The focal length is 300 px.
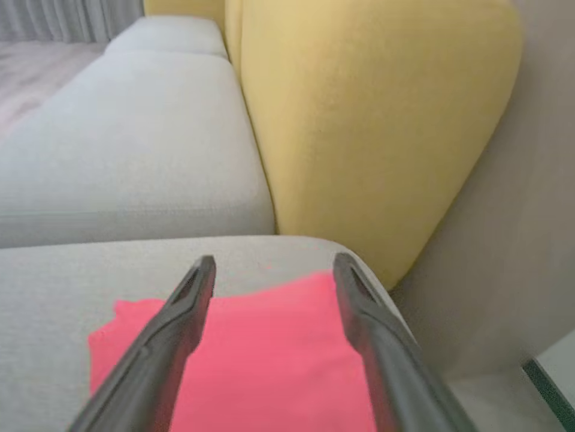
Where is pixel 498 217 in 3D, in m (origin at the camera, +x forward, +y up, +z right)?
(0.482, -0.003, 0.334)

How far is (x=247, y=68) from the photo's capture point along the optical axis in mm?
1027

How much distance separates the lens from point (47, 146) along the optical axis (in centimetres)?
53.3

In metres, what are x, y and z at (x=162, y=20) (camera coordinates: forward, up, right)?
(1.897, 1.243, -0.798)

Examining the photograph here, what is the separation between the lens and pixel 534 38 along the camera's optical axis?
40.7 centimetres

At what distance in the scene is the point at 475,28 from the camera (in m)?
0.362

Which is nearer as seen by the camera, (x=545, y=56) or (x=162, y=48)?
(x=545, y=56)

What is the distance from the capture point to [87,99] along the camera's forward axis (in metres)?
0.713

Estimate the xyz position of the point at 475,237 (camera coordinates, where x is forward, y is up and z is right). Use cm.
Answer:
(52.2, -3.8, 32.4)

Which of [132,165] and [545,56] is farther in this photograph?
[132,165]

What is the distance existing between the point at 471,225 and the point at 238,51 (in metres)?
1.258

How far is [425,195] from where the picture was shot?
50.0cm

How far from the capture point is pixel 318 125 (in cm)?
41.7

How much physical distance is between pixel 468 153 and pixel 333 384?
40.2cm

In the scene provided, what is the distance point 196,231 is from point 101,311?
228 millimetres

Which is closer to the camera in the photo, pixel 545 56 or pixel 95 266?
pixel 95 266

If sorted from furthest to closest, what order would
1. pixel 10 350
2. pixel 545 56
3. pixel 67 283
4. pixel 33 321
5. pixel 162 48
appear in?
pixel 162 48, pixel 545 56, pixel 67 283, pixel 33 321, pixel 10 350

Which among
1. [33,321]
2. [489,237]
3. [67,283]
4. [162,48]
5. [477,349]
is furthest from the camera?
[162,48]

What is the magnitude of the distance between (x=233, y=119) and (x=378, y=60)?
46.4cm

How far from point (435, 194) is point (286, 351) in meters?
0.386

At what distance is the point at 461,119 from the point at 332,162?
181 millimetres

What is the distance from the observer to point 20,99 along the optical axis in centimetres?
156.9

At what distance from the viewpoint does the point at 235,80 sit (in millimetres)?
1079
